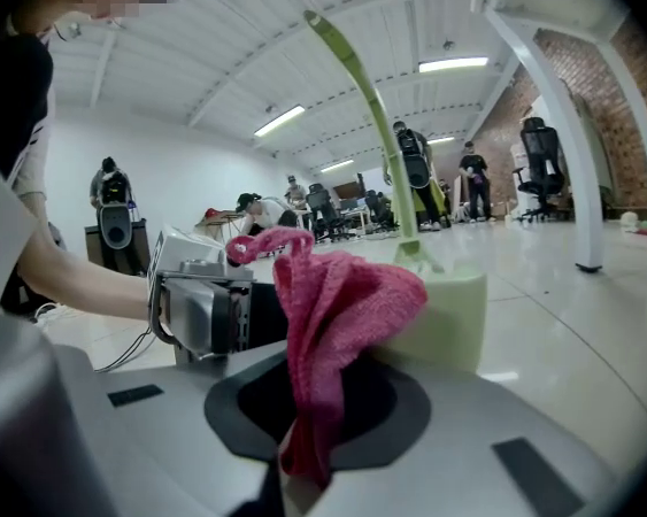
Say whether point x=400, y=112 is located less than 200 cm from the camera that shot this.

nope

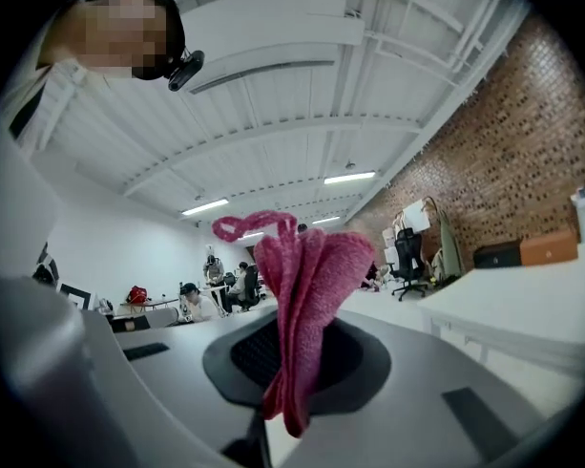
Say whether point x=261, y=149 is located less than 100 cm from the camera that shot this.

nope

